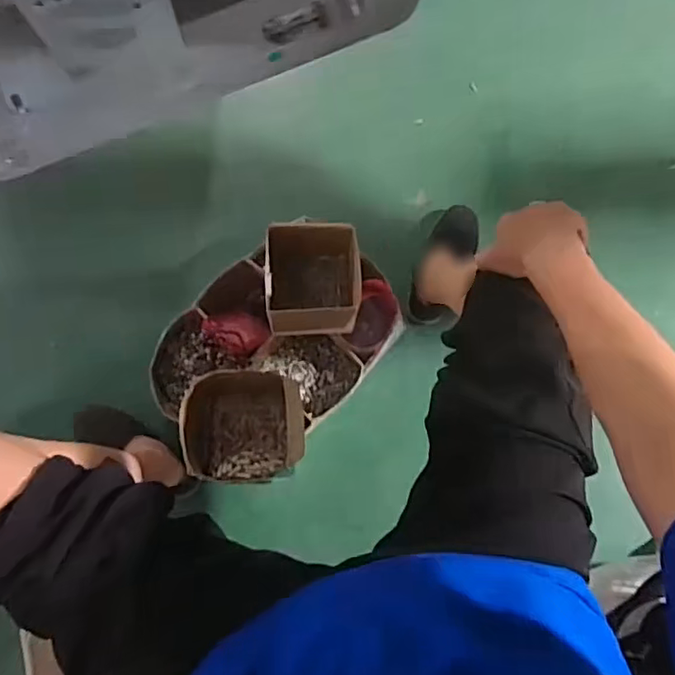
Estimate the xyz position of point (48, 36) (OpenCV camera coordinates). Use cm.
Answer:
(-15.2, -15.8, 29.7)

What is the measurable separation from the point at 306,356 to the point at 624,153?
2.505 feet

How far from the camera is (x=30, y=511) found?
48.3 cm

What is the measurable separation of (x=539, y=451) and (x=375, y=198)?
668 mm

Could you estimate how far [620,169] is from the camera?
1.13 m

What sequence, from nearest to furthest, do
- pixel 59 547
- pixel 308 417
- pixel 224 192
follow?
pixel 59 547 → pixel 308 417 → pixel 224 192

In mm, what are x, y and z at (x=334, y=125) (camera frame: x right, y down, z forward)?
(-5, -377, 1009)

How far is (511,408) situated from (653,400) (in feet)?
0.51

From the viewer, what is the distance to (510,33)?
1.37 metres

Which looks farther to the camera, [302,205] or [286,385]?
[302,205]

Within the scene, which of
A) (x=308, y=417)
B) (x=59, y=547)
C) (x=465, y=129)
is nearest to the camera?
(x=59, y=547)

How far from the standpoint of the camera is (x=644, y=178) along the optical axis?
1.13m

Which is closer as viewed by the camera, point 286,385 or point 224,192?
point 286,385

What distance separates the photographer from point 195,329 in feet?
2.99

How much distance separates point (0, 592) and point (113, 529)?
0.09 meters

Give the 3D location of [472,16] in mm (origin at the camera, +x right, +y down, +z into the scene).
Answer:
(323, -769, 1355)

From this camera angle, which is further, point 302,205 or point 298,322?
point 302,205

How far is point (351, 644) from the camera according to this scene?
0.37m

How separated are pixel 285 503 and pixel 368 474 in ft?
0.49

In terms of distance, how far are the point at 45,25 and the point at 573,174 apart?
1.06m

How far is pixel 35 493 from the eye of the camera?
0.49m

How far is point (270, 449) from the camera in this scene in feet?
2.69

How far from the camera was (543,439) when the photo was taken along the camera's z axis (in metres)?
0.51
